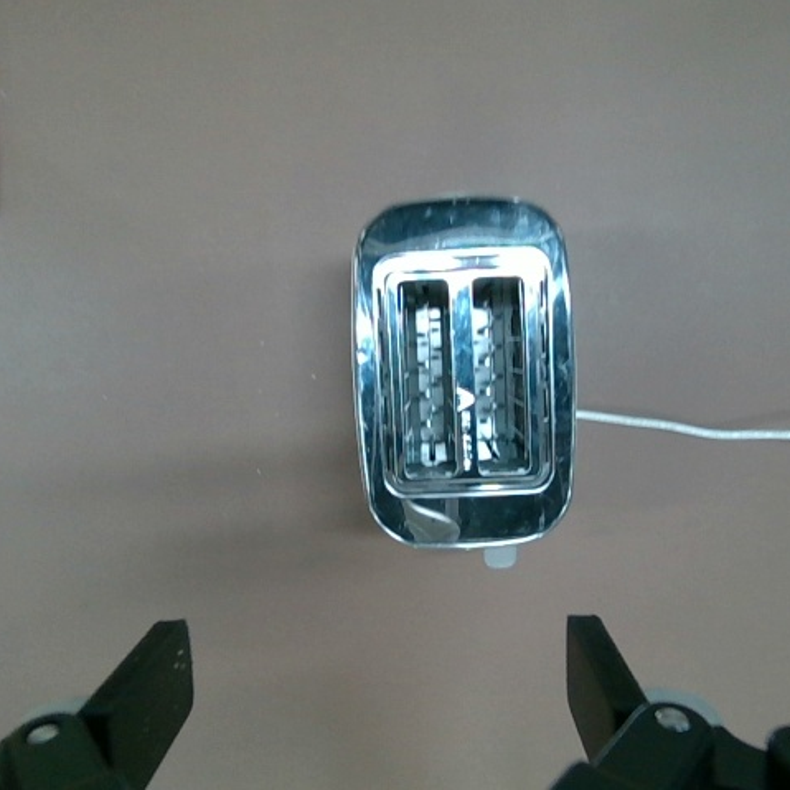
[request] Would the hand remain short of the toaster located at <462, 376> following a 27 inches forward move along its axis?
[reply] No
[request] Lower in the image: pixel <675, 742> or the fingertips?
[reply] Pixel <675, 742>
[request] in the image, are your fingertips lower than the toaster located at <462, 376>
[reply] Yes
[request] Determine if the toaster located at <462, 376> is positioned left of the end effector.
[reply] No
